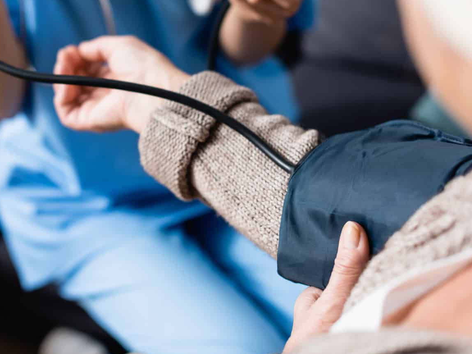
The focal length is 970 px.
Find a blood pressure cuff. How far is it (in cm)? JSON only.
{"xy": [364, 190], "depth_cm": 66.7}
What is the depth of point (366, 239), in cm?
65.6
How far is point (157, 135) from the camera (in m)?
0.761
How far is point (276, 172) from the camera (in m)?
0.725
